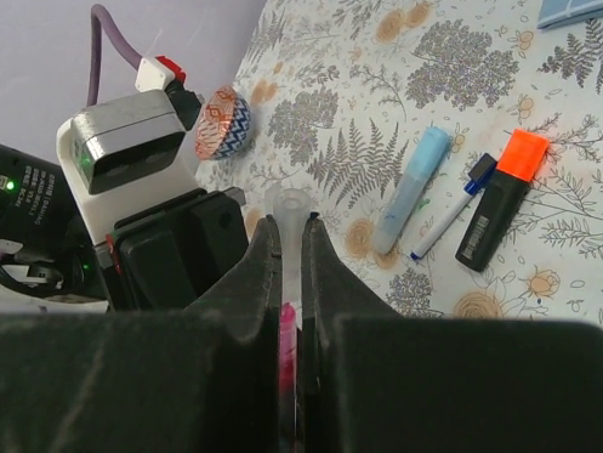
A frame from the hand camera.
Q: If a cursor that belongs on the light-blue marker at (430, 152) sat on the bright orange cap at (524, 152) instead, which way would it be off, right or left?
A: right
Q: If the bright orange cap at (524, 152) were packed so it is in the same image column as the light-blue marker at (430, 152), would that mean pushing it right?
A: no
